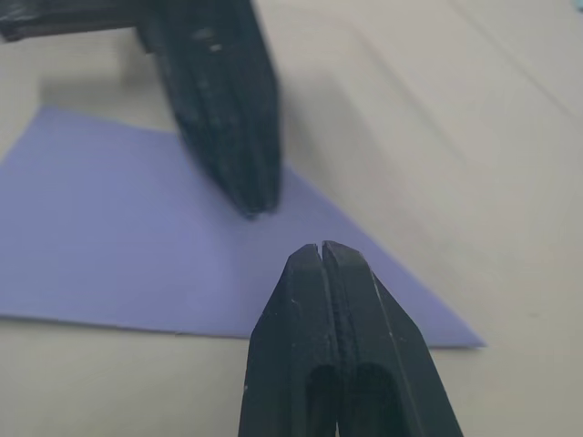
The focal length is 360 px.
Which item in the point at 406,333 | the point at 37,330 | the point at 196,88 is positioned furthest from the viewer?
the point at 196,88

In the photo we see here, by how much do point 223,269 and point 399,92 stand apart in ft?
0.416

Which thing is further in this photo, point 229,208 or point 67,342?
point 229,208

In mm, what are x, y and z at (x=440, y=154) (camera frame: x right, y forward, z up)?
(64, 154, 27)

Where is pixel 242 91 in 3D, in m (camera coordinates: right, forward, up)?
(-0.015, 0.108, 0.038)

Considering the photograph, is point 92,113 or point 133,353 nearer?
point 133,353

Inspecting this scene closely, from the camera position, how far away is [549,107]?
0.194 meters

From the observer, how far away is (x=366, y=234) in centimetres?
11.9

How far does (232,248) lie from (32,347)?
0.174 ft

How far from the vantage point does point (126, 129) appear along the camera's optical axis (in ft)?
0.398

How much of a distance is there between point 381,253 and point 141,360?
2.96 inches

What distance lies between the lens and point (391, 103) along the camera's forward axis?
16.7 cm

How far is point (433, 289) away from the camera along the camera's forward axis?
112 millimetres

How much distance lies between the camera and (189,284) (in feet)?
0.314

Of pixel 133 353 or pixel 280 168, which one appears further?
pixel 280 168

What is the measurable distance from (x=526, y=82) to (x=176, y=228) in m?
0.212

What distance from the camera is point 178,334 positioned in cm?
8.8

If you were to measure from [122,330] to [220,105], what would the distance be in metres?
0.067

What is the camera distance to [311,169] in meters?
0.131

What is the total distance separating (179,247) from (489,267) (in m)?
0.103

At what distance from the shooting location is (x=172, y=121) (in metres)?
0.127

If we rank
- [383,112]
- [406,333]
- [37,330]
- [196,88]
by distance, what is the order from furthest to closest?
[383,112], [196,88], [37,330], [406,333]

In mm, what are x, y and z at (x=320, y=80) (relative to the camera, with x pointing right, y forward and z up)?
(13, 164, 62)
